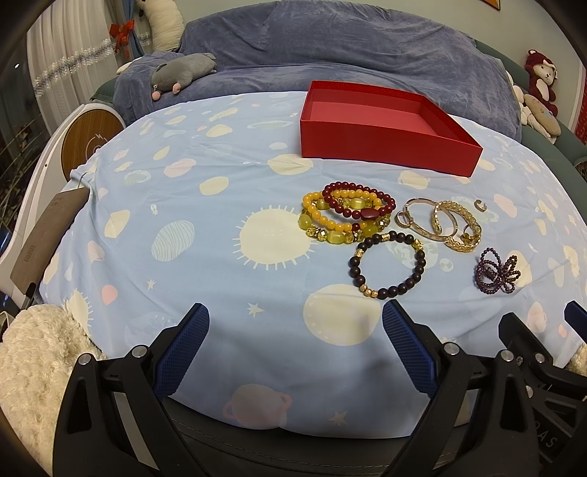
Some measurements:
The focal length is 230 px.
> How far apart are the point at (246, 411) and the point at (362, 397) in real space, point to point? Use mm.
Looks like 68 millimeters.
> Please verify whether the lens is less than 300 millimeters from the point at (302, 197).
Yes
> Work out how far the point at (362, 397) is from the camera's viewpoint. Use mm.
That's 103 millimeters.
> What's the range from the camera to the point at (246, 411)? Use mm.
101 millimeters or so.
